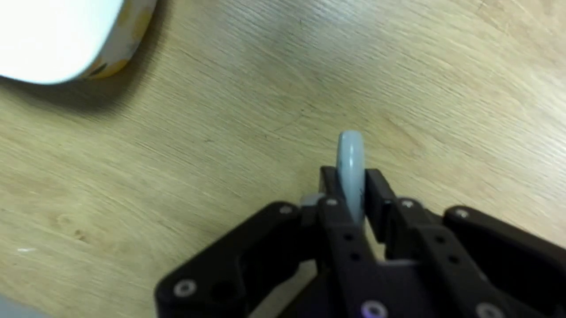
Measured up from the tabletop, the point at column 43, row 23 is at 64 millimeters.
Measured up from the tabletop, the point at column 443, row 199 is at 0 millimeters.
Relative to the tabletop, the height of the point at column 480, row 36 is 0 millimeters.
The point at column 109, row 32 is 64 millimeters above the tabletop.
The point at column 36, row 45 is 65 millimeters above the tabletop.
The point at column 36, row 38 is 64 millimeters above the tabletop.
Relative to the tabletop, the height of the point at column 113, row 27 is 62 millimeters.
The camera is 288 millimeters above the tabletop.
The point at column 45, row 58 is 66 millimeters above the tabletop.
